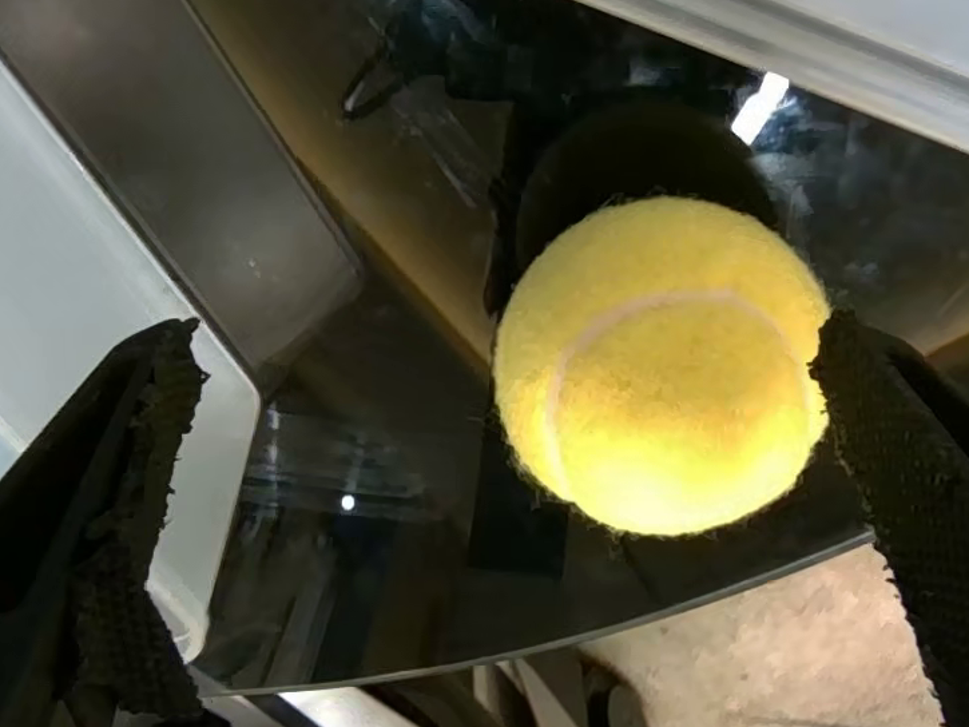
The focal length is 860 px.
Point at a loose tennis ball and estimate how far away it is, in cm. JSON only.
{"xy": [660, 361], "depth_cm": 14.5}
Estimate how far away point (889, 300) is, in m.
0.192
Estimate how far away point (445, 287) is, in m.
0.208
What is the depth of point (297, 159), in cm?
19.6
